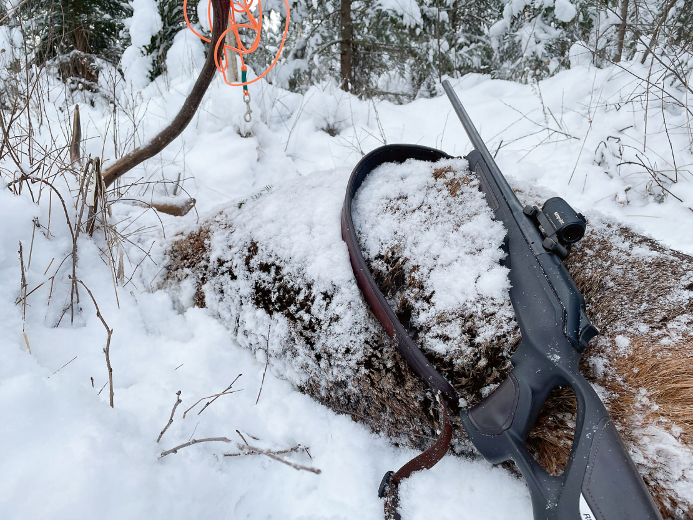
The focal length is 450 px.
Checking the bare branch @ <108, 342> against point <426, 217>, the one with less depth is the bare branch @ <108, 342>.
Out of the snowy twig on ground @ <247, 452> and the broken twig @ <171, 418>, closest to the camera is the broken twig.
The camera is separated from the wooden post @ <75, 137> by 134cm.
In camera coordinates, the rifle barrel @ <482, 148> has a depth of 99cm.
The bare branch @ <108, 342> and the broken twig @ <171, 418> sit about 19cm from each other.
